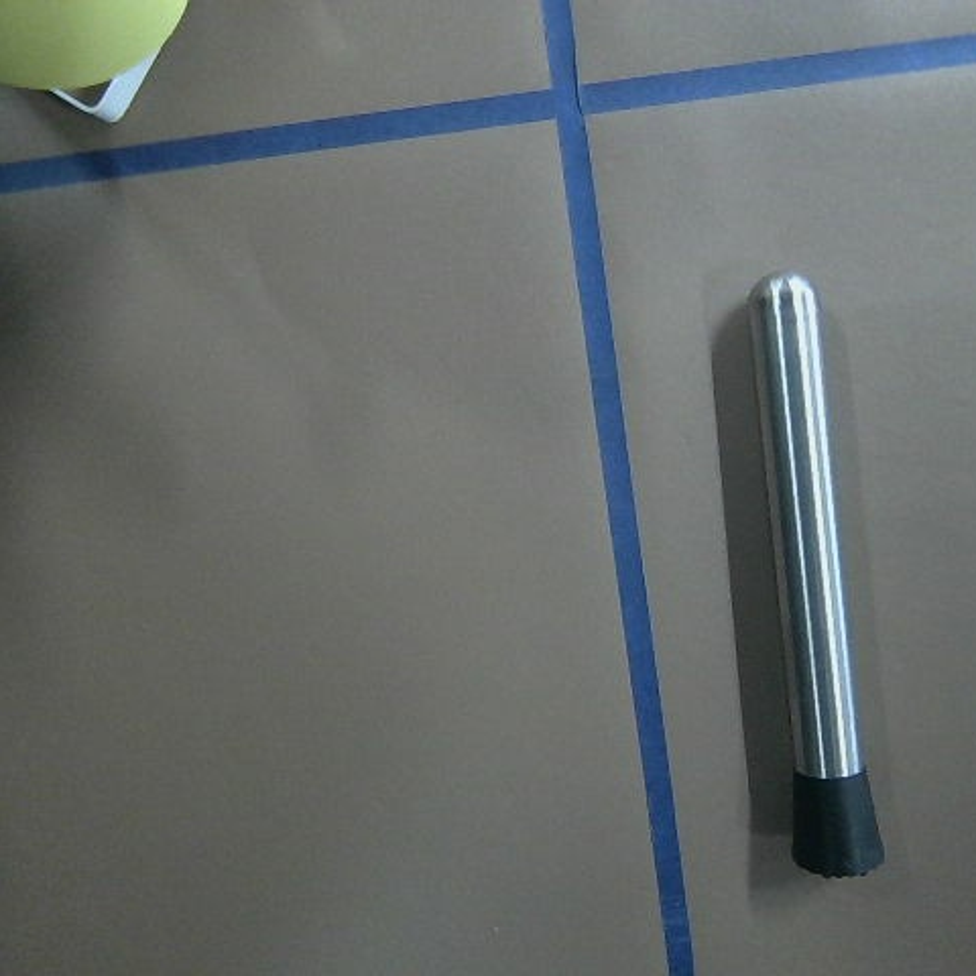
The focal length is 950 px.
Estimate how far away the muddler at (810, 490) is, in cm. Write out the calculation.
Physical span ~ 20.9 cm
Edges: (794, 276), (839, 878)
Apparent span = sqrt((839 - 794)**2 + (878 - 276)**2) = 604 px
Depth = focal length * physical span / apparent span = 950 * 20.9 / 604 = 32.9 cm
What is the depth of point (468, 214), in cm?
32.5
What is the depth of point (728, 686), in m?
0.346
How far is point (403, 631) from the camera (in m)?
0.340
